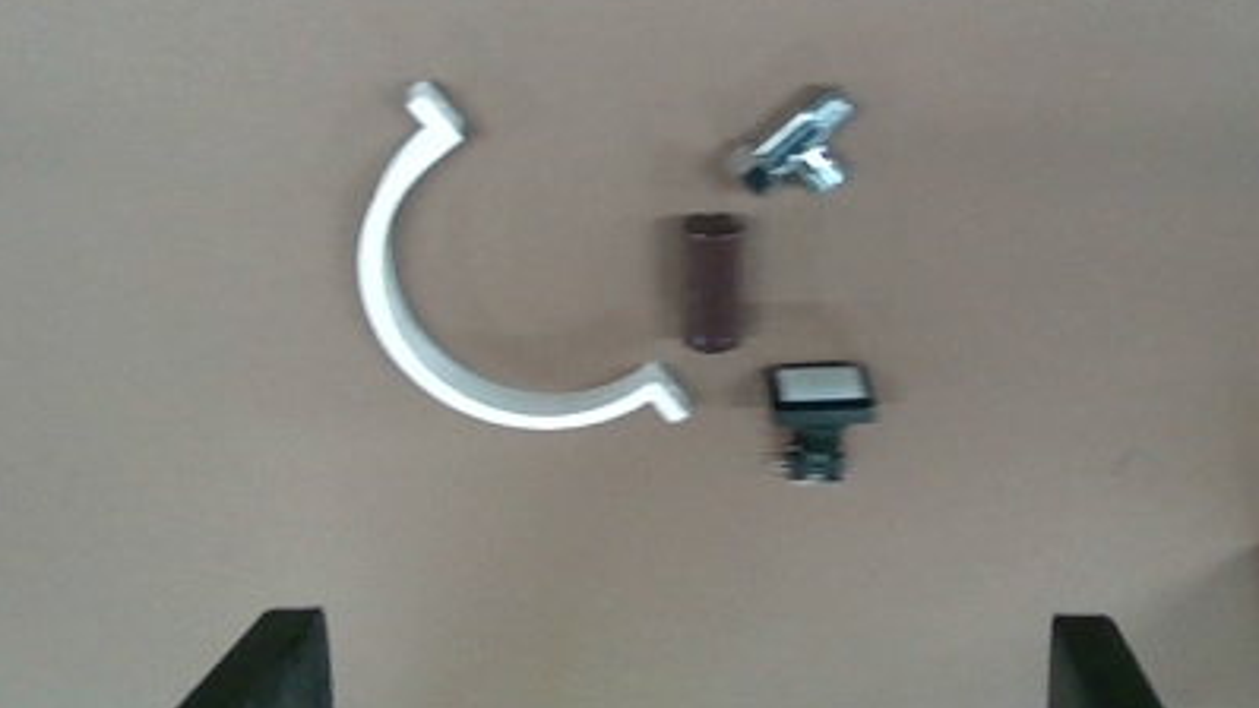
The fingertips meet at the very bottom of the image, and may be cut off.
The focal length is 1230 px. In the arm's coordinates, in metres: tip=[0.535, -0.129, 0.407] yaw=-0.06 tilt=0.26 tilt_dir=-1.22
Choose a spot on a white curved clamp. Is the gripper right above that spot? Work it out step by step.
White curved clamp: at (463, 390)
Where the gripper would land: (641, 66)
Gap right in the image ≈ -0.093 m
Gap up in the image ≈ -0.150 m
Image right, in the arm's axes = (cos(yaw), sin(yaw)) = (cos(-0.06), sin(-0.06)) = (0.998, -0.060)
Image up, in the arm's axes = (-sin(yaw), cos(yaw)) = (0.060, 0.998)
Move = gap right * image right + gap up * image up = -0.093 * (0.998, -0.060) + (-0.150) * (0.060, 0.998) = (-0.102, -0.144) m
Goal = tip + move = (0.535, -0.129) + (-0.102, -0.144) = (0.433, -0.273) m
Distance to move = sqrt((-0.102)^2 + (-0.144)^2) = 0.176 m
Lined up (within 0.02 m)? 0.176 >= 0.02, so no
